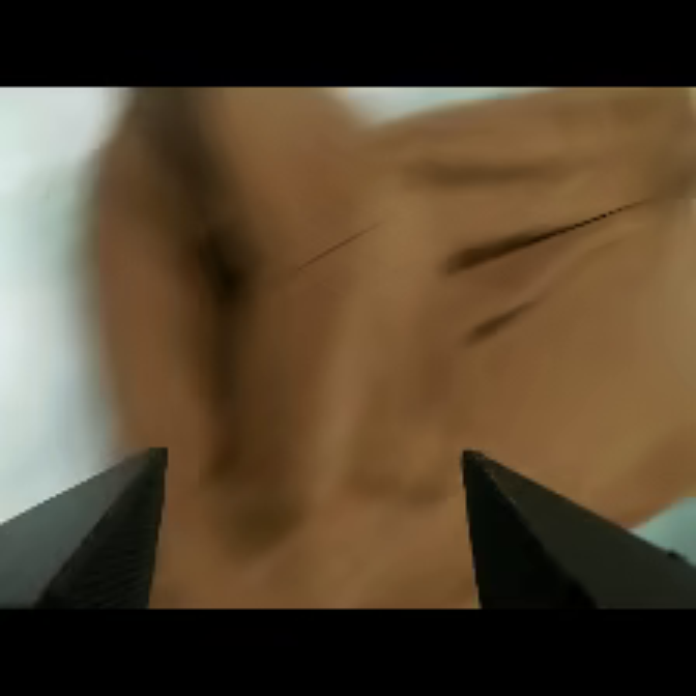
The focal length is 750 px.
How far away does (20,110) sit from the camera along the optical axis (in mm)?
280

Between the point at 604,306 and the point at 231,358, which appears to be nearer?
the point at 231,358

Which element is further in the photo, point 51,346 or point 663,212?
point 663,212

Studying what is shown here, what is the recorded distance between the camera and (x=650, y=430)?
19.38 inches

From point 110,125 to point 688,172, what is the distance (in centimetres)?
36.4

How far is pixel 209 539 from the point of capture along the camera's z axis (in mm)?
325

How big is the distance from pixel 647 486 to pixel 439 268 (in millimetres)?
241

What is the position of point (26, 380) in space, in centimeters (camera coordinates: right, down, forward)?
(-11.6, 0.8, 28.9)

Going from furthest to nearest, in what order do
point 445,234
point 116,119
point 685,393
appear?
point 685,393 → point 445,234 → point 116,119

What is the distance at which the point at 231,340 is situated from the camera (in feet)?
1.036

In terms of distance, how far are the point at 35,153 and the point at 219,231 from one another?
0.075 meters

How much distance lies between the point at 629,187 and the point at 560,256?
7.1 centimetres

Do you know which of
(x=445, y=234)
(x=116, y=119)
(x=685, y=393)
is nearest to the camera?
(x=116, y=119)

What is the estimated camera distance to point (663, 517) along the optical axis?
522 mm

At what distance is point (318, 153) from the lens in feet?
1.058

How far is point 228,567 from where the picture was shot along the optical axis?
1.087ft

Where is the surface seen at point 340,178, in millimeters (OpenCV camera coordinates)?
(7, -80, 329)

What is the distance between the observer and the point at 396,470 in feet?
1.230

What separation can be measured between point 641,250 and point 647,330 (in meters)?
0.053

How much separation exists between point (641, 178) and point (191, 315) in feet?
0.983

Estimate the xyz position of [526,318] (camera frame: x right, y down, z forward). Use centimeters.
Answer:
(11.2, -2.3, 41.5)

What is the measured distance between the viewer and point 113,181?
286mm

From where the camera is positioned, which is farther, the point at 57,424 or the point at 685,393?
the point at 685,393
